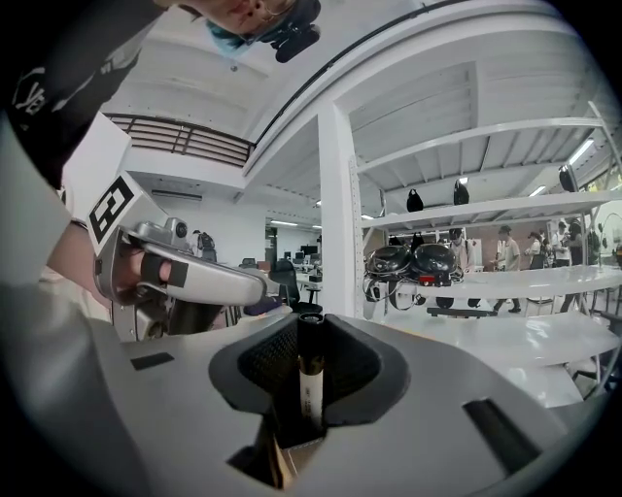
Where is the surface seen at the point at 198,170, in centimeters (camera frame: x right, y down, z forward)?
(-228.6, -155.3, 236.2)

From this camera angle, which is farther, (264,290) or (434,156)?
(434,156)

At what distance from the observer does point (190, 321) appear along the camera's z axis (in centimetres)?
11.3

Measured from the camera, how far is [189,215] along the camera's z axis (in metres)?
3.213

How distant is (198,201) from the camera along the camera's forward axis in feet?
11.032

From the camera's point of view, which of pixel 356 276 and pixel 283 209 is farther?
pixel 283 209

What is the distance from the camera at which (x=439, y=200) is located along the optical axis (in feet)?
11.052

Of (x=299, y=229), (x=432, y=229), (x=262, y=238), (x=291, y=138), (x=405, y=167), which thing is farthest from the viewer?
(x=299, y=229)

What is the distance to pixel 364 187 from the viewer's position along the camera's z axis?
10.411 feet

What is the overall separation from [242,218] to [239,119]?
3.292 m

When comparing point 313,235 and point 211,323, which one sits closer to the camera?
point 211,323

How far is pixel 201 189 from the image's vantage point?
320.5 cm

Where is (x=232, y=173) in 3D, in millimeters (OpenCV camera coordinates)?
(-1706, -1596, 2782)

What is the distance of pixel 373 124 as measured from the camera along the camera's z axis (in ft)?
4.897

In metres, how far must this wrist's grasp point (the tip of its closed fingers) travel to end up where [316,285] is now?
2.112

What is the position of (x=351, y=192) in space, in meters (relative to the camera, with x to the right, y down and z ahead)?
(0.296, -0.404, 1.041)

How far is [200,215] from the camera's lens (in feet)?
11.177

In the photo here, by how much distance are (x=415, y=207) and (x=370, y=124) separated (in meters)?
1.273

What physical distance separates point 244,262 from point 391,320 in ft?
11.500

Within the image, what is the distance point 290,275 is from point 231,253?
2559 millimetres

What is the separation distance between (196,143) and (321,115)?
2.967 m

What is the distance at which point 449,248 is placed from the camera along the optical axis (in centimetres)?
72.1

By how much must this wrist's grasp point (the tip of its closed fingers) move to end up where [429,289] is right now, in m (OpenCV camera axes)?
(0.629, 0.175, 0.537)

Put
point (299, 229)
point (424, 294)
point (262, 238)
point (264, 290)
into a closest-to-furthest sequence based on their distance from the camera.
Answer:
point (264, 290) < point (424, 294) < point (262, 238) < point (299, 229)

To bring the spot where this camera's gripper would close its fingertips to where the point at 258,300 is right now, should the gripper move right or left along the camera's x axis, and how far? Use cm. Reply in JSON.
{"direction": "left", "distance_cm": 3.9}

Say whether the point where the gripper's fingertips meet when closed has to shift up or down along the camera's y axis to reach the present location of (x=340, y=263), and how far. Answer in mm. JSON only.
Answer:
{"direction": "down", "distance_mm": 60}

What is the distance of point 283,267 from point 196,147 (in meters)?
3.179
